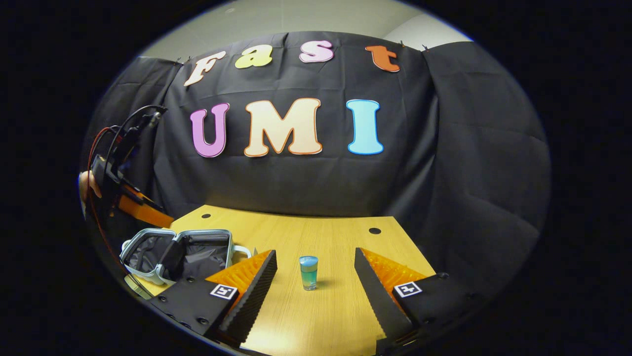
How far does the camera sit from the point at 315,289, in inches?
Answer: 13.5 in
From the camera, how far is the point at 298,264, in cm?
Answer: 45.1 cm
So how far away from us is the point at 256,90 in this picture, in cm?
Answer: 66.6 cm
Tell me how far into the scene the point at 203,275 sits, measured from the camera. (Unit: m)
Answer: 0.316 m
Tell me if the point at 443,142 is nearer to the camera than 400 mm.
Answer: No
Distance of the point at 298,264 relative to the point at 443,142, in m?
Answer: 1.025 m
